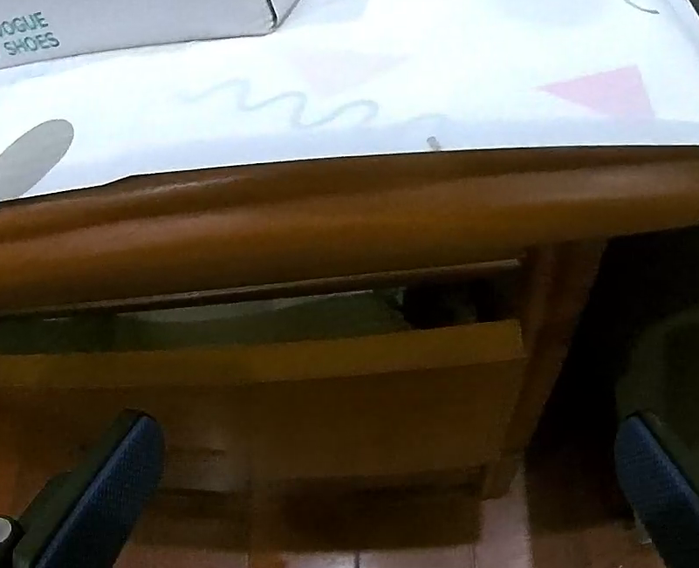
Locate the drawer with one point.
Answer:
(254,364)

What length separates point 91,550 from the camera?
7.7cm

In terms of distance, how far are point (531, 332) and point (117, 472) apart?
0.179 m

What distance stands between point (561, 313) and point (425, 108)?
13.5cm

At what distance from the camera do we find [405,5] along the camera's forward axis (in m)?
0.131

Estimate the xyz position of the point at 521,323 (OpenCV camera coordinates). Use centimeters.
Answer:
(7.2, 1.7, 21.9)

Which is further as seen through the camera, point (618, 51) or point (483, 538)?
point (483, 538)

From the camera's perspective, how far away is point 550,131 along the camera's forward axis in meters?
0.095

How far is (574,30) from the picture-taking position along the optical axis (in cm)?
11.4

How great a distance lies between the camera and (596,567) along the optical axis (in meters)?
0.432

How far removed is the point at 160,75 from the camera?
13.1cm

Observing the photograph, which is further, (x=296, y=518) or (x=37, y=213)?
(x=296, y=518)

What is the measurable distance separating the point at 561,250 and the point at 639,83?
0.257ft

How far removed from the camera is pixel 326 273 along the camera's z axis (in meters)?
0.119

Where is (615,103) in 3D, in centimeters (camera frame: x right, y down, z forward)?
(5.4, -3.7, 9.7)

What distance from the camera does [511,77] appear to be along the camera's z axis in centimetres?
10.6

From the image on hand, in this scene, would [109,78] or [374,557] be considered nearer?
[109,78]

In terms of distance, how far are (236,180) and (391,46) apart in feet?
0.164
